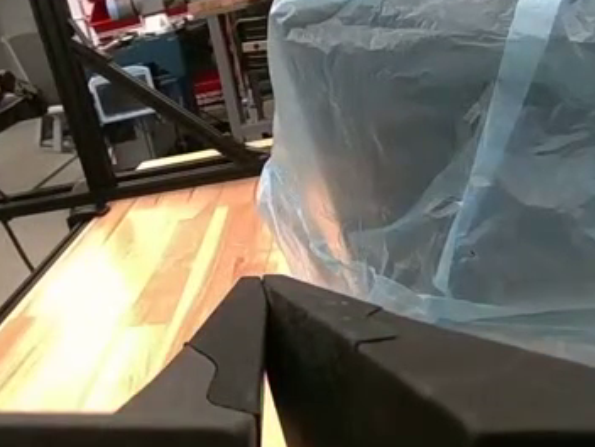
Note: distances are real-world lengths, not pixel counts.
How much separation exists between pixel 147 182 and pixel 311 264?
58.4 centimetres

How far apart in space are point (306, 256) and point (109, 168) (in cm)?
59.8

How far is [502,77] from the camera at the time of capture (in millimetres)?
168

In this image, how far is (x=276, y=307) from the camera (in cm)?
9.4

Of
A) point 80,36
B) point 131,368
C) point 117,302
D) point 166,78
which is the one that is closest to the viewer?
point 131,368

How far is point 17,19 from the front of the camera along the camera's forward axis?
168.58 inches

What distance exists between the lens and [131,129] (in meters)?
2.741

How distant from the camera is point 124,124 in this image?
2.698 meters

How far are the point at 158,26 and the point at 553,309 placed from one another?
2652mm

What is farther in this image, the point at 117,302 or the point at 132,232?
the point at 132,232

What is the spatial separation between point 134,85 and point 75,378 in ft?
1.448

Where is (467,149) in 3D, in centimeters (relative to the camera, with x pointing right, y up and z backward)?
(5.2, 2.3, -18.2)

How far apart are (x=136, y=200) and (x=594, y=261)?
2.194 ft

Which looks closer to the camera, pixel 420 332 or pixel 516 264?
pixel 420 332

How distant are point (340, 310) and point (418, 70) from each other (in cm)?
11.5

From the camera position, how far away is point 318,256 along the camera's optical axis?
25.0cm

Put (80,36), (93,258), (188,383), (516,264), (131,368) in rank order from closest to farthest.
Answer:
(188,383), (516,264), (131,368), (93,258), (80,36)

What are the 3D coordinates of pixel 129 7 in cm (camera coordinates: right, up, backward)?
(-80.8, 103.7, -250.2)

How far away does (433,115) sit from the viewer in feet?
0.594

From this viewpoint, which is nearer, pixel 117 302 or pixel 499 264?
pixel 499 264

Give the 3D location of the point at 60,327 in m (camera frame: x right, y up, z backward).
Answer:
(-0.217, -0.096, -0.477)

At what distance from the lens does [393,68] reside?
7.06 inches

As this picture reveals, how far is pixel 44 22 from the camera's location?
681 millimetres
